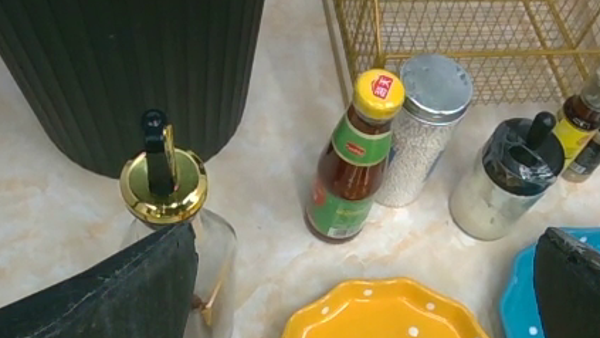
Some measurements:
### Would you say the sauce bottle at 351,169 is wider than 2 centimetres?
Yep

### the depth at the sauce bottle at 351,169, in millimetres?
Somewhere near 437 millimetres.

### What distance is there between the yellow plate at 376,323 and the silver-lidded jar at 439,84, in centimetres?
That's roughly 19.8 centimetres.

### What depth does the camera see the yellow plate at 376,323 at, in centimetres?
Maybe 49.9 centimetres.

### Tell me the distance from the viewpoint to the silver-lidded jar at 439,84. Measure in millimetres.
456 millimetres, roughly.

